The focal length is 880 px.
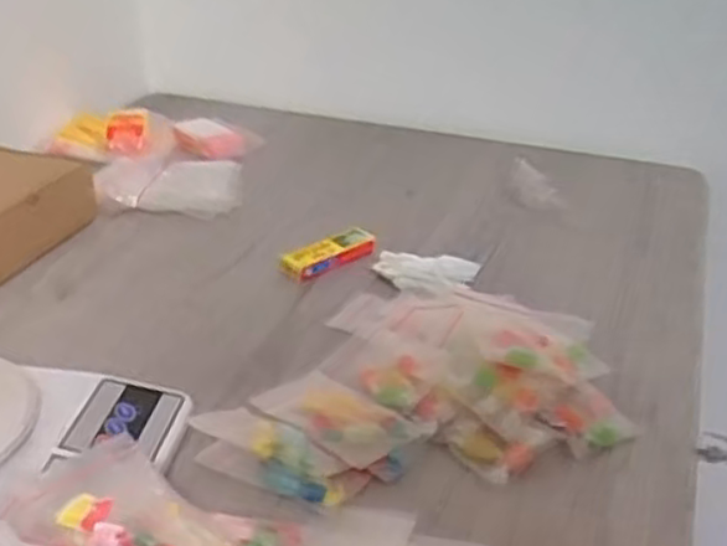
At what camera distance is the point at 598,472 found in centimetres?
52.0

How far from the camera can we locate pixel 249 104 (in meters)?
1.092

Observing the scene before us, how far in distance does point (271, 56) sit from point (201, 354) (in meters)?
0.430

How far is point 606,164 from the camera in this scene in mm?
953

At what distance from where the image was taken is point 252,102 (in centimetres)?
108.4

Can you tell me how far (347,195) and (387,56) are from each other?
17.1cm

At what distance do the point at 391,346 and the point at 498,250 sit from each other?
250 millimetres

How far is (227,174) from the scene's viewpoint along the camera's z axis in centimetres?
84.9

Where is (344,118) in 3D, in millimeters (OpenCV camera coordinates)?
(-24, -191, 1080)

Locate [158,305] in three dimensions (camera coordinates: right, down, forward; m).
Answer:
(-0.164, 0.026, 0.705)

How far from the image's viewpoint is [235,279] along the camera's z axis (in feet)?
2.409

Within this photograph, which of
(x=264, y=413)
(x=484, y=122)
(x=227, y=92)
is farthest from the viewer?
(x=227, y=92)

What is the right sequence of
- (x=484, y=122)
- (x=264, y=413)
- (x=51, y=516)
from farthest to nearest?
(x=484, y=122)
(x=264, y=413)
(x=51, y=516)

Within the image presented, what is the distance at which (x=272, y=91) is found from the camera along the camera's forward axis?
1.051 m

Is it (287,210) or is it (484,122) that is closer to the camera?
(287,210)

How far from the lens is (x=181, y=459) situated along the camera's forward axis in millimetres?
515

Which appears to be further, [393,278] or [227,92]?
[227,92]

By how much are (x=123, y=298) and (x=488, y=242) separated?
330mm

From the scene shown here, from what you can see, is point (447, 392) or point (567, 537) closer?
point (567, 537)

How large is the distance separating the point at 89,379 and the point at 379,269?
25.2 cm

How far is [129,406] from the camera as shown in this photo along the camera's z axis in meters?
0.546

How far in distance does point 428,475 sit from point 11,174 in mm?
481

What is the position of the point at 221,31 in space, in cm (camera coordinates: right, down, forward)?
(-15.7, -26.7, 96.7)
